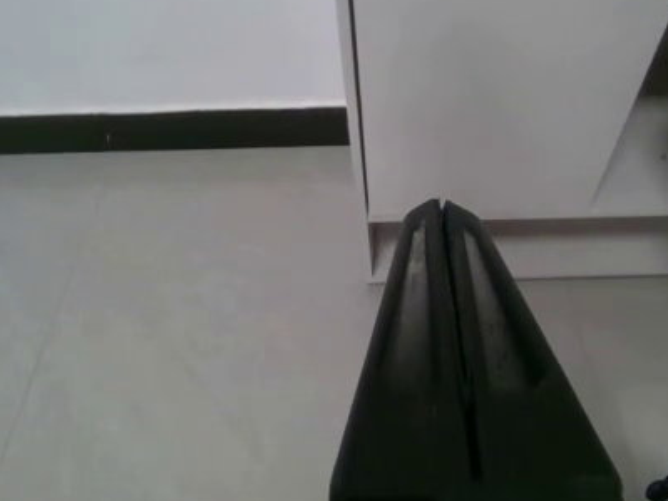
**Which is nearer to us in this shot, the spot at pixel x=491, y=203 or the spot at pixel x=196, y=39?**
spot at pixel x=491, y=203

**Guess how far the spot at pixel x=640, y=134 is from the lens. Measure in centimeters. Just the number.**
53

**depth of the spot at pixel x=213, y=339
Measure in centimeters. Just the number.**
60

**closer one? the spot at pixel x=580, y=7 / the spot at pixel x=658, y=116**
spot at pixel x=580, y=7

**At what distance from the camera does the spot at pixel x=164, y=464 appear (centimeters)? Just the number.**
54

